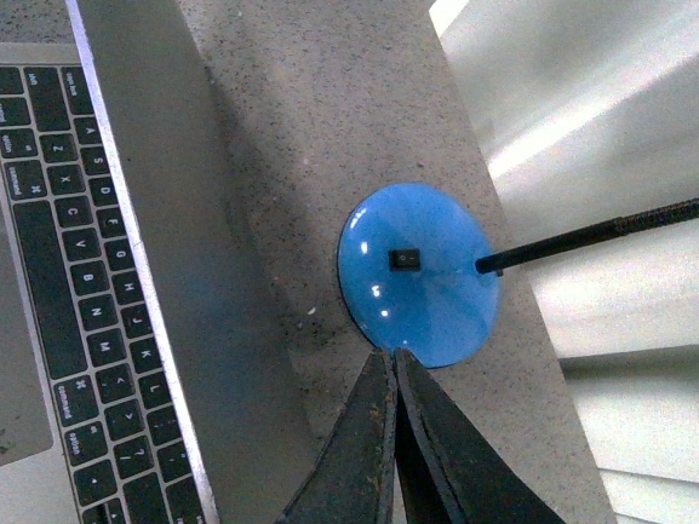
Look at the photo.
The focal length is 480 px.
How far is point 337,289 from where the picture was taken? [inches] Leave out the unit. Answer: 13.0
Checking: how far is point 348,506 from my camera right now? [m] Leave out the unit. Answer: 0.061
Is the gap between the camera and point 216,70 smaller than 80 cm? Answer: yep
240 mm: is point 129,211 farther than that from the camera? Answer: nope
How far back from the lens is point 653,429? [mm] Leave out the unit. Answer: 357
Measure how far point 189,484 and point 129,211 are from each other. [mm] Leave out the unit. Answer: 195
